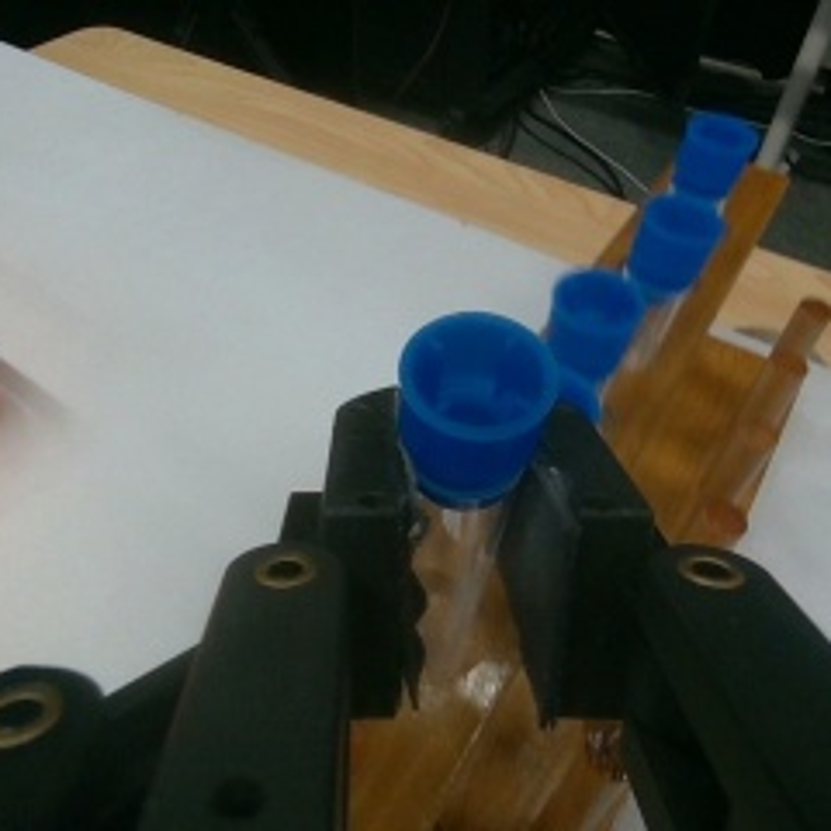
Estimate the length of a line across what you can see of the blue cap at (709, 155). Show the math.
Real span ≈ 1.4 cm
Edges: (683, 145), (742, 167)
Span in the image = sqrt((742 - 683)^2 + (167 - 145)^2) = 63 px
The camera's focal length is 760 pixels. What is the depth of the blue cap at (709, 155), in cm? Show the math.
Depth = focal length * real span / span in the image = 760 * 1.4 / 63 = 16.9 cm
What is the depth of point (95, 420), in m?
0.282
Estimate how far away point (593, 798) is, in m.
0.139
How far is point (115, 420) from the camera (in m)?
0.282
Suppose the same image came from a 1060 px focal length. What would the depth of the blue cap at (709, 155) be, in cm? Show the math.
Depth = focal length * real span / span in the image = 1060 * 1.4 / 63 = 23.6 cm
